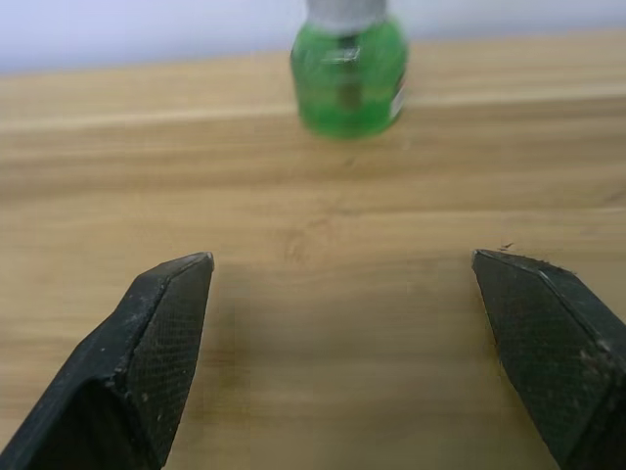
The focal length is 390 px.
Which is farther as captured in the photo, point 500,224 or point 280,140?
point 280,140

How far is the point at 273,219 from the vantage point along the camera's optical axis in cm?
12.7

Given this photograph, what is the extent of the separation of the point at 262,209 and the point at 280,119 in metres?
0.052

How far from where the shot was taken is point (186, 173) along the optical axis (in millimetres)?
151

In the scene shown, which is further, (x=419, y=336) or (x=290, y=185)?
(x=290, y=185)

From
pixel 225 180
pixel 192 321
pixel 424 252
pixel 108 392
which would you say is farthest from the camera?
pixel 225 180

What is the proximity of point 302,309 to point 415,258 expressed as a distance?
0.116 feet

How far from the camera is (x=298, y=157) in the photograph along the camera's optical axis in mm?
147

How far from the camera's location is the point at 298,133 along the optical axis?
156mm

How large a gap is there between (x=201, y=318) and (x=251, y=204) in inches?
2.22

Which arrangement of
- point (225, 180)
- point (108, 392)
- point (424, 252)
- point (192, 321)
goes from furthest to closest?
1. point (225, 180)
2. point (424, 252)
3. point (192, 321)
4. point (108, 392)

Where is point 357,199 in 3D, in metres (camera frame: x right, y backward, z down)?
(0.015, -0.129, -0.012)

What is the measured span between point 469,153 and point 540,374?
0.088 metres

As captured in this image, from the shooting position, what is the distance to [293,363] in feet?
0.305

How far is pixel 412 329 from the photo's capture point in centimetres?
9.6

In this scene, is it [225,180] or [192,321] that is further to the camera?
[225,180]

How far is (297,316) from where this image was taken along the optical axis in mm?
103

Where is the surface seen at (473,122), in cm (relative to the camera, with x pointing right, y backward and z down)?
(6.2, -14.8, -4.3)

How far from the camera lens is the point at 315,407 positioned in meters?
0.084

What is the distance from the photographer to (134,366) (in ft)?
0.197

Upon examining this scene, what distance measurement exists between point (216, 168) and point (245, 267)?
53mm

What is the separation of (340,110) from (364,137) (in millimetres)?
15

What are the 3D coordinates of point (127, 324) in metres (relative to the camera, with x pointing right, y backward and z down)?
(-0.031, -0.064, 0.015)
